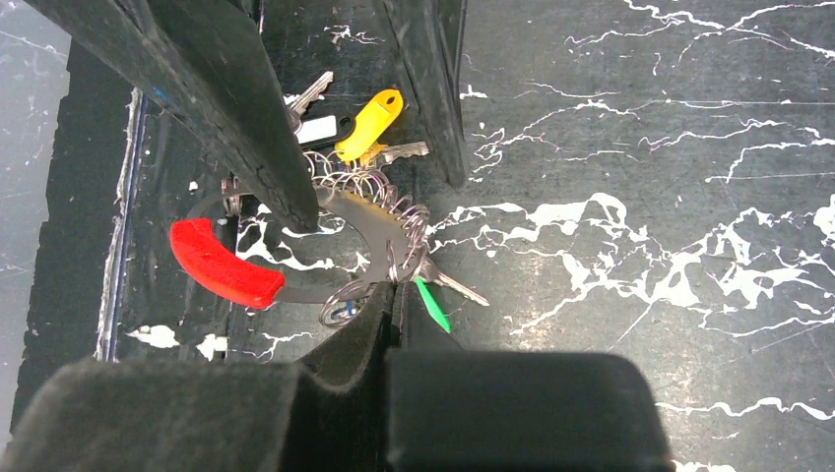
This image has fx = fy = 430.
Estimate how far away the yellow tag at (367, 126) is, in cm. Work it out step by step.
True size ~ 5.0 cm
Opposite edges: (340, 159), (398, 91)
Size in the image = sqrt((398 - 340)**2 + (159 - 91)**2) = 89 px
Distance from the camera = focal length * true size / size in the image = 430 * 5.0 / 89 = 24.2 cm
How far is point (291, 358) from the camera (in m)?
0.234
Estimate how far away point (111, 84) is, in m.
0.266
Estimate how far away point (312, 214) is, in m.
0.121
